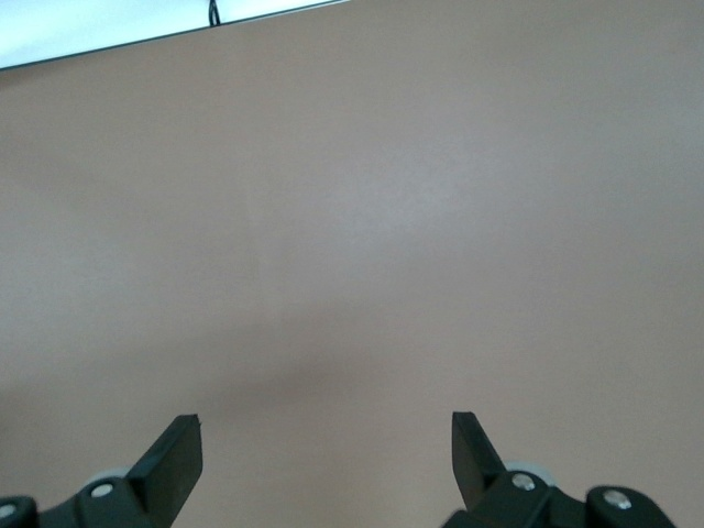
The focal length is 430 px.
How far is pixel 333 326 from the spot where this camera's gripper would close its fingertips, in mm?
479

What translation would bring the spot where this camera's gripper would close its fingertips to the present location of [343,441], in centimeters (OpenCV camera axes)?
(-0.6, 20.9, 48.5)

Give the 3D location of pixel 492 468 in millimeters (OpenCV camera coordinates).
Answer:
(37, 55, 114)

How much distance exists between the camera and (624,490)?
0.097 m

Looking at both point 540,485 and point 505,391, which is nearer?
point 540,485

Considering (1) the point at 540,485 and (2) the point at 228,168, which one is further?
(2) the point at 228,168

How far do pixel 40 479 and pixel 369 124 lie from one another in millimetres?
735

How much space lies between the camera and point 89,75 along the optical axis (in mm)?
628

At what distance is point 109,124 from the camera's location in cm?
63.0

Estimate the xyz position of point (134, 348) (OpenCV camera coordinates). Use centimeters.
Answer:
(-33.5, 12.5, 64.4)

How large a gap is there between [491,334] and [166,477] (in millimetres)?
580

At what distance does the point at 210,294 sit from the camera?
2.100 feet

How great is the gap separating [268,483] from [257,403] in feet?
0.417

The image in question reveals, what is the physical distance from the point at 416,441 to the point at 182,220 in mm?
488

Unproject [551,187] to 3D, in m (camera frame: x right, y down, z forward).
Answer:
(0.292, -0.116, 0.629)

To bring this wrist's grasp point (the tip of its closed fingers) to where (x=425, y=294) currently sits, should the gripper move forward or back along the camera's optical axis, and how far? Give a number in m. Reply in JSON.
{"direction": "forward", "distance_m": 0.474}

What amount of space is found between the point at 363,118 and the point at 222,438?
52.9cm

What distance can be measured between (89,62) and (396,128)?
0.467 m

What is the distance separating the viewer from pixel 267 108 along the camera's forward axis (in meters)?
0.627

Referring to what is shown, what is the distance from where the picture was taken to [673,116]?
623 millimetres

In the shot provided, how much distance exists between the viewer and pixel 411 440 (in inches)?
25.51

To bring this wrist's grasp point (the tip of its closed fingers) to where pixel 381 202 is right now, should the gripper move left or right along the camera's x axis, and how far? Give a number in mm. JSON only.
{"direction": "right", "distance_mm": 50}

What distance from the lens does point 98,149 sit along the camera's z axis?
2.073 feet

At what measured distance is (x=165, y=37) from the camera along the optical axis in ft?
2.048
